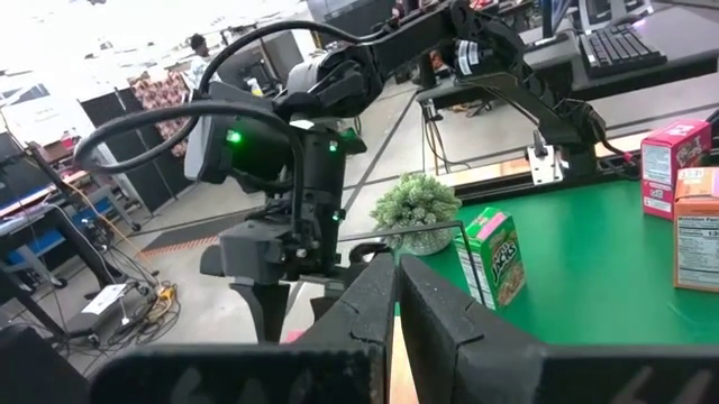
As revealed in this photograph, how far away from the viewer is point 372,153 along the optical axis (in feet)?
13.166

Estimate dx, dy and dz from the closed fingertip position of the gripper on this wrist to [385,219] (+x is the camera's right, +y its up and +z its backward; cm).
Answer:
(2.8, -0.4, -49.5)

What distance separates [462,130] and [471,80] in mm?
3294

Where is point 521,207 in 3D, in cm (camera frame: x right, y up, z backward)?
(29.3, -0.3, -66.9)

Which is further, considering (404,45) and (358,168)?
(358,168)

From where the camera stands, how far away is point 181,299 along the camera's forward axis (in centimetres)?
273.1

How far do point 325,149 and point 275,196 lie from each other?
0.061 metres

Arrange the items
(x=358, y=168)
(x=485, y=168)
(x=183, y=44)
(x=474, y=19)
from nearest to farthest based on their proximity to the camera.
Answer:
(x=474, y=19) < (x=485, y=168) < (x=358, y=168) < (x=183, y=44)

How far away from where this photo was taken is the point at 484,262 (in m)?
0.443

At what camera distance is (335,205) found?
32.3 centimetres

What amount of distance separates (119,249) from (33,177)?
120.3cm

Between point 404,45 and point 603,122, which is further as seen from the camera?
point 603,122

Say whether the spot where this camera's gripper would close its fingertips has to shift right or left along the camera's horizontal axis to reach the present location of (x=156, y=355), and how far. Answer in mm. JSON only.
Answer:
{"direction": "left", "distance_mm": 30}

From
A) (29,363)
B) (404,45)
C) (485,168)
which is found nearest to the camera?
(404,45)

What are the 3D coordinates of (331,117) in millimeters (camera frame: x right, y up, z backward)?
(-27, 78, -322)

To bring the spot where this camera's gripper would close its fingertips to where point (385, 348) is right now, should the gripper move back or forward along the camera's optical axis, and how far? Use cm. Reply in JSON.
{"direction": "back", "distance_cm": 5.0}

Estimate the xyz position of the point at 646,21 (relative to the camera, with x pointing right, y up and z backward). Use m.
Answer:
(0.933, 0.605, -1.184)

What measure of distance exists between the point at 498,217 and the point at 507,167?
0.392 meters

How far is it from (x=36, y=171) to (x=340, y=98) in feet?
10.804

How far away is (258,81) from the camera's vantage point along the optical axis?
4187mm

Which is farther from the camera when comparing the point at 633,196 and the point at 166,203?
the point at 166,203

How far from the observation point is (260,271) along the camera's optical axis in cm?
28.5

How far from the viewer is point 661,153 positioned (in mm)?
474

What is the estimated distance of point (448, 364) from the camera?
0.061 meters

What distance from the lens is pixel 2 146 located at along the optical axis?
2460 millimetres

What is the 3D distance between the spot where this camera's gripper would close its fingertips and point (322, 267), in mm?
213

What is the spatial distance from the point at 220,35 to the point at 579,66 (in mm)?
5349
